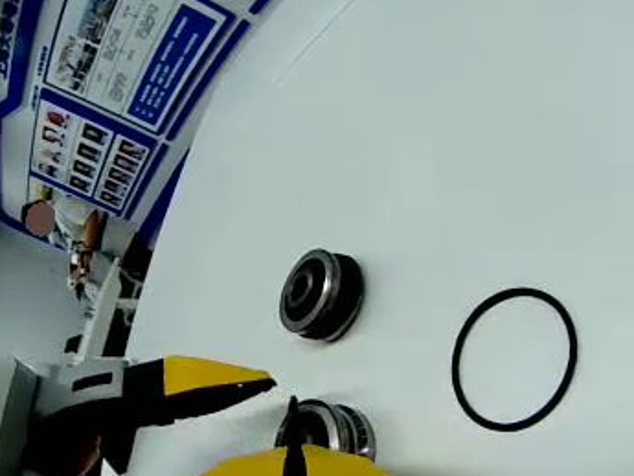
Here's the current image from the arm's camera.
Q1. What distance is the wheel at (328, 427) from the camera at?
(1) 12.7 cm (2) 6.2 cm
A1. 1

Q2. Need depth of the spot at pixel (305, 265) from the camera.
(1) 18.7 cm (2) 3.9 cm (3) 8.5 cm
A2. 1

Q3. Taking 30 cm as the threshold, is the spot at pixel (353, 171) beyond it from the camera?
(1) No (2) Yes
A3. 1

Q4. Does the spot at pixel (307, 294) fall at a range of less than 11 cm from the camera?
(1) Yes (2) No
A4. 2

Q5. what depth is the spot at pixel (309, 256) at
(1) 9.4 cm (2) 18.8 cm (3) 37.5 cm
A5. 2

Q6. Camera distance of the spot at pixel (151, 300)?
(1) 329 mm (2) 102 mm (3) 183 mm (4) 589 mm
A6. 4

